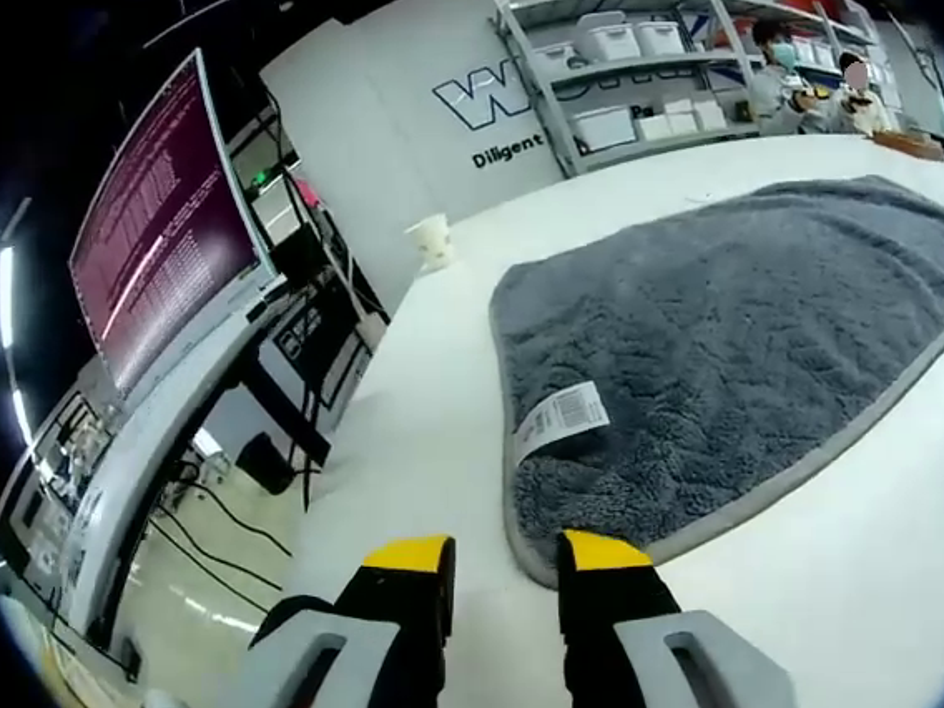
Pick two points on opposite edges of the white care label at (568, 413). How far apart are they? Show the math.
True size ≈ 4.8 cm
Edge pixels: (514, 439), (600, 399)
Apparent size = √((600 − 514)² + (439 − 399)²) = 95 px
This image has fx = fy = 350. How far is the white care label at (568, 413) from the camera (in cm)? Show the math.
Distance from the camera = focal length × true size / apparent size = 350 × 4.8 / 95 = 17.7 cm
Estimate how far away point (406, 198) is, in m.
2.260
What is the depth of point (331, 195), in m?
2.084
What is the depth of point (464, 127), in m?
2.047
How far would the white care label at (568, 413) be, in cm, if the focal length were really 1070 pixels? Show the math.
Distance from the camera = focal length × true size / apparent size = 1070 × 4.8 / 95 = 54.1 cm
